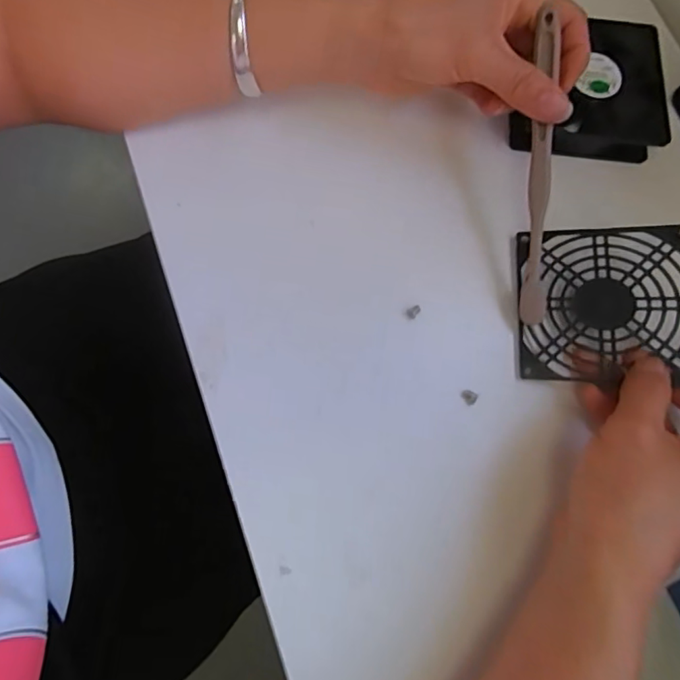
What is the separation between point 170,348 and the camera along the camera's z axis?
52.1 centimetres

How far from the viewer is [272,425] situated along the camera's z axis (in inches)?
11.70

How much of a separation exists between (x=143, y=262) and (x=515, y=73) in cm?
41.8

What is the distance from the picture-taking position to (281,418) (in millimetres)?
299

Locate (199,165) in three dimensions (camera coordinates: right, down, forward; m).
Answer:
(-0.092, -0.114, 0.315)

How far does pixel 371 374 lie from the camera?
0.310 m

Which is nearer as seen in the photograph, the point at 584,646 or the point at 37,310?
the point at 584,646

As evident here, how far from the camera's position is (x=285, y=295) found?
0.314m

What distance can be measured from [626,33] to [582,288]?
18.7cm

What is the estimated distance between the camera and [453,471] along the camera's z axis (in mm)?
304

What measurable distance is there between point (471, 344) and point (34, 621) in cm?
27.0

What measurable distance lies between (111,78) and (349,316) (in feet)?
0.654

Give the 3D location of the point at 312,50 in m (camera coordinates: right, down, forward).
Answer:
(-0.016, -0.163, 0.274)

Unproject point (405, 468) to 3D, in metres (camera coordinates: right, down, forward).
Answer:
(0.035, 0.071, 0.304)

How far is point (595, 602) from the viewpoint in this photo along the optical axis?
0.239m

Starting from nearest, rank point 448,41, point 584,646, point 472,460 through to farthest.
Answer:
point 584,646
point 448,41
point 472,460

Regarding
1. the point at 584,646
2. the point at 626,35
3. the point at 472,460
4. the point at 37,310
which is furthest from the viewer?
the point at 37,310

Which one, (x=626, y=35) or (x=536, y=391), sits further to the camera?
(x=626, y=35)

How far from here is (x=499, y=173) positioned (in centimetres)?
34.3

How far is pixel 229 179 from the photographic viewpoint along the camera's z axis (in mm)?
318

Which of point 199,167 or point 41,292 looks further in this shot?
point 41,292

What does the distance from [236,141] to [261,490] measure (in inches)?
8.51

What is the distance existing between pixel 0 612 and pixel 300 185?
276 millimetres
